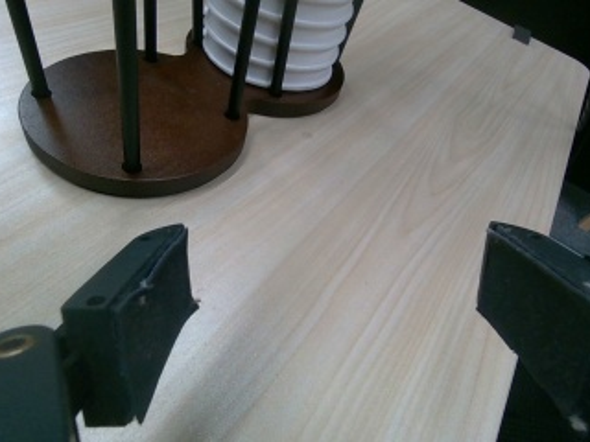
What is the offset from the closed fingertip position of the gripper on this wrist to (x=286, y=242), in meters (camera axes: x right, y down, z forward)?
(-0.014, 0.002, 0.073)

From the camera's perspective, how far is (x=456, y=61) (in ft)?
1.210

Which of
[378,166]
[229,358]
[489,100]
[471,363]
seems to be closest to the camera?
[229,358]

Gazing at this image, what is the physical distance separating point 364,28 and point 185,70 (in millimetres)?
203

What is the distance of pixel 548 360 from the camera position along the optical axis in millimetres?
72

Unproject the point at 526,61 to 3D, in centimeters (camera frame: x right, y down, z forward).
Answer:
(24.3, -16.8, 41.6)

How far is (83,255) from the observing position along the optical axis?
0.157 m

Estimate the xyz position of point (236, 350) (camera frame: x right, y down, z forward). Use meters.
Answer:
(-0.022, 0.048, 0.148)

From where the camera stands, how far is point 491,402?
0.528 ft

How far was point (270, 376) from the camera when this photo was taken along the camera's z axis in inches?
5.73

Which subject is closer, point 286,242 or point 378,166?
point 286,242

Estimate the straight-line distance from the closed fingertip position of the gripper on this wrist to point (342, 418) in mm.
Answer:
70

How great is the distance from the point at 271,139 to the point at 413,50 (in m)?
0.207

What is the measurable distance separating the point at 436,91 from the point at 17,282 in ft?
1.005

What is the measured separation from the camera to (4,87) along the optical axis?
0.202 metres

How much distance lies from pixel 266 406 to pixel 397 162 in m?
0.165

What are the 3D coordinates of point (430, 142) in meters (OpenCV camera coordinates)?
(0.092, -0.053, 0.272)

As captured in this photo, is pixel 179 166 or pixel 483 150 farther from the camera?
pixel 483 150

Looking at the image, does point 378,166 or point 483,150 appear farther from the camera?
point 483,150

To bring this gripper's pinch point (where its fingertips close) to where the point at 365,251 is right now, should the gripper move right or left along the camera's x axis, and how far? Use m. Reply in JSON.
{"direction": "right", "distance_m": 0.024}

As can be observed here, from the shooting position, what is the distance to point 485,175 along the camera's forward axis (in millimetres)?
263

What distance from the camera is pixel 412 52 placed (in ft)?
1.172

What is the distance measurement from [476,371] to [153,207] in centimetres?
15.7

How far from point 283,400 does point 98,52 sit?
0.676 feet

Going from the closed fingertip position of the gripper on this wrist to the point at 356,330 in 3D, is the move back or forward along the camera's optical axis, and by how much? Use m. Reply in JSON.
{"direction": "forward", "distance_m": 0.053}

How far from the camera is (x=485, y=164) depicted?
272 mm

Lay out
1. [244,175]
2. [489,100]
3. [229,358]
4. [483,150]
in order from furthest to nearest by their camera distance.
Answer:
[489,100], [483,150], [244,175], [229,358]
